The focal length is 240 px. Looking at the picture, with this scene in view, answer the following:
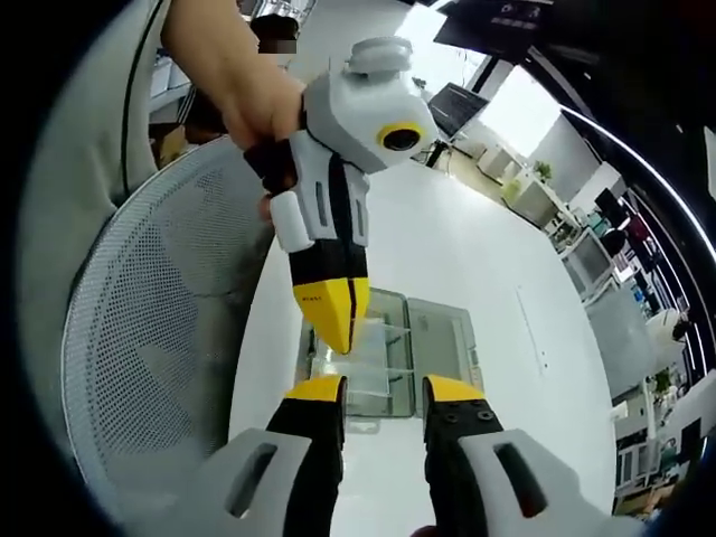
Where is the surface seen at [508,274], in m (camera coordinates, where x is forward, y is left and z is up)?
(0.574, -0.362, -0.006)

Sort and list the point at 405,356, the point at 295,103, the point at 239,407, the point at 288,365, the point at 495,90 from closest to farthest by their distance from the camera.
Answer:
the point at 295,103 → the point at 239,407 → the point at 288,365 → the point at 405,356 → the point at 495,90

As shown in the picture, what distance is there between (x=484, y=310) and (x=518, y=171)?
4.503 m

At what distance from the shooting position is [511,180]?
3408mm

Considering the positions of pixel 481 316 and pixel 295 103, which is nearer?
pixel 295 103

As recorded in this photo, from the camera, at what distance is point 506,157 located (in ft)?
12.437

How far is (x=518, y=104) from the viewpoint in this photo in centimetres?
324.5

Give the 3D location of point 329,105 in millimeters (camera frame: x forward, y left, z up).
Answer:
(97, 24, 85)

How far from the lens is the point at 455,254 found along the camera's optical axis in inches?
20.33

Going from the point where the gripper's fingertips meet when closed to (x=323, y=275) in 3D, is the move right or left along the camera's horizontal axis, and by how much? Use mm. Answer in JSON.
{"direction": "left", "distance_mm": 38}

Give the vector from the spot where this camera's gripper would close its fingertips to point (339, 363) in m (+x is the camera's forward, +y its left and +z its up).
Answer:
(0.104, 0.049, -0.039)

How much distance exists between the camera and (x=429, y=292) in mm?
407

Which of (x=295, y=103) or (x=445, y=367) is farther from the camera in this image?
(x=445, y=367)

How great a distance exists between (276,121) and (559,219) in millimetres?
4376

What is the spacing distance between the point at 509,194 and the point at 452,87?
328.3 centimetres

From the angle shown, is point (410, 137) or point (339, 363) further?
point (339, 363)

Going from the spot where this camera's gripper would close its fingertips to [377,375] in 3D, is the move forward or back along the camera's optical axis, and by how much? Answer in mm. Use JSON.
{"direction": "forward", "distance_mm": 125}

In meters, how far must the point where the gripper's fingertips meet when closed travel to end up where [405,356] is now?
0.159

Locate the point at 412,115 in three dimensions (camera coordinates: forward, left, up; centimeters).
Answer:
(10.8, -2.0, 8.6)

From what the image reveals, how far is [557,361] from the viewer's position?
1.481ft

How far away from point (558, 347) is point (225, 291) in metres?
0.768

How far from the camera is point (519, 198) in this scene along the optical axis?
10.449 ft

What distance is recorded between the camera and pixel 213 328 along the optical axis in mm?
232

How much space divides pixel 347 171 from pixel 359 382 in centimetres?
22.0

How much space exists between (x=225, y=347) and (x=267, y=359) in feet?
0.200

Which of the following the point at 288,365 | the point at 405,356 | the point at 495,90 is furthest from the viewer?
the point at 495,90

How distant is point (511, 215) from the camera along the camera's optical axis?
0.929 meters
